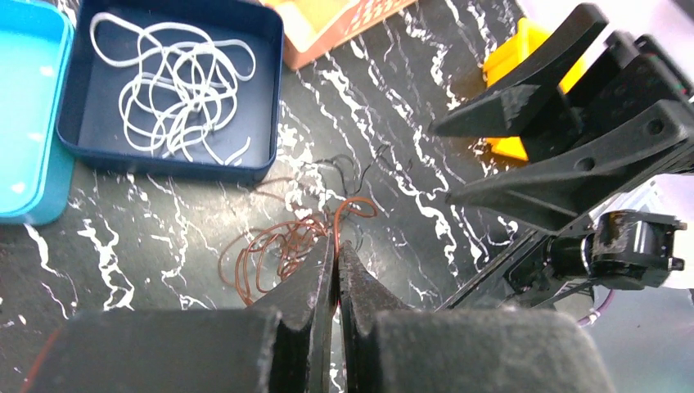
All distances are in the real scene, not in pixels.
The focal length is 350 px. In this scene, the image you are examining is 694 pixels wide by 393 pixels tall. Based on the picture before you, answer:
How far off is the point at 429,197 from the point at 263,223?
0.217 metres

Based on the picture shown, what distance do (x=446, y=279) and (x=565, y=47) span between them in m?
0.305

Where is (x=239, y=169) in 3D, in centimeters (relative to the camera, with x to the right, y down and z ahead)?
(-9.5, -2.9, 33.1)

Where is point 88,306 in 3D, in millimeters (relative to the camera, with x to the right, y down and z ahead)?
(-228, 97, 317)

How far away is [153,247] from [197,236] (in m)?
0.042

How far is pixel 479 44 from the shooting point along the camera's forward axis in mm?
554

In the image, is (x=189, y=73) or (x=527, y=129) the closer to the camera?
(x=527, y=129)

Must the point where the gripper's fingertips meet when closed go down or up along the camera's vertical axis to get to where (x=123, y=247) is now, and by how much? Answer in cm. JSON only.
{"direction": "down", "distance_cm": 2.8}

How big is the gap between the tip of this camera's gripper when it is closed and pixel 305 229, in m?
0.254

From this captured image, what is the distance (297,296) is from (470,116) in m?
0.218

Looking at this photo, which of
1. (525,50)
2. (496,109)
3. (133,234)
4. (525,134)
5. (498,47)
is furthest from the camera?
(498,47)

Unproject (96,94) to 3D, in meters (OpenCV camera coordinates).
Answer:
(-0.244, -0.105, 0.349)

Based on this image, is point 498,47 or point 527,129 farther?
point 498,47

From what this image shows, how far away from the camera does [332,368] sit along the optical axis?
0.085 meters

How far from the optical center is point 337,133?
1.434 feet

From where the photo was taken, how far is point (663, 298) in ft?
1.926

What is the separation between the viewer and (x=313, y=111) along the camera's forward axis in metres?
0.431

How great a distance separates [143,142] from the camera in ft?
1.168

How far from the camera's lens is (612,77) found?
0.697ft

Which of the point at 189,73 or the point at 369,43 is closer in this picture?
the point at 189,73

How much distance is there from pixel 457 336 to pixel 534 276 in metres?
0.535

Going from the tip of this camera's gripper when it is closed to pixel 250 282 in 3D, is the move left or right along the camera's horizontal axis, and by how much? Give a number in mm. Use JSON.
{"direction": "left", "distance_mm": 92}

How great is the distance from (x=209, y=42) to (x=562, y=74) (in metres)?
0.338

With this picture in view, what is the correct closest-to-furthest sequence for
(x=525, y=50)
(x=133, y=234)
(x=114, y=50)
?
1. (x=133, y=234)
2. (x=114, y=50)
3. (x=525, y=50)

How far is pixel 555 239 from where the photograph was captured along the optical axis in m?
0.499

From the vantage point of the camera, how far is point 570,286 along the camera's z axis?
1.687 feet

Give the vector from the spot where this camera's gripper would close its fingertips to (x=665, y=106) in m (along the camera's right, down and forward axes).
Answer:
(0.156, -0.061, 0.015)
